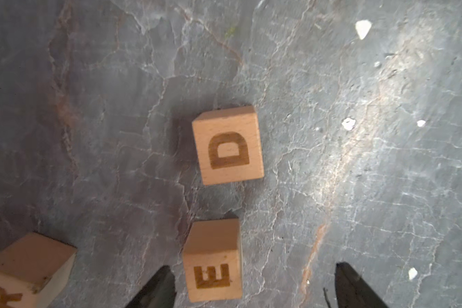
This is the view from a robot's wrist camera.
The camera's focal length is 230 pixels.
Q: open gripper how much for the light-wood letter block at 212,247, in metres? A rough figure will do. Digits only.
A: 0.03
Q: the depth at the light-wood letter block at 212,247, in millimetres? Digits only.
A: 126
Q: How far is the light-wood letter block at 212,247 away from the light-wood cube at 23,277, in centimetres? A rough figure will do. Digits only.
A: 10
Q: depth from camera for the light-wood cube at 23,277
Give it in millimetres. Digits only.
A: 127
